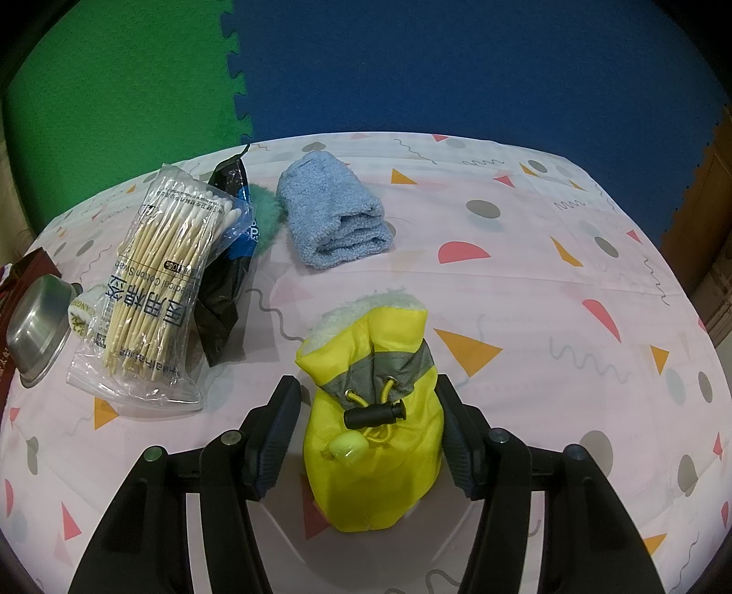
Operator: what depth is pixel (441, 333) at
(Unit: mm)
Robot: 140 mm.
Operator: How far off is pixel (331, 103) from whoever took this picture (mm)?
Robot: 317 mm.
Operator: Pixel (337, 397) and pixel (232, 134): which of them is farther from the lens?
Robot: Pixel (232, 134).
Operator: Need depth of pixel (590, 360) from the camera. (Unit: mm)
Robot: 124 mm.
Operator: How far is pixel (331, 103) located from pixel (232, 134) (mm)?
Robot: 166 mm.
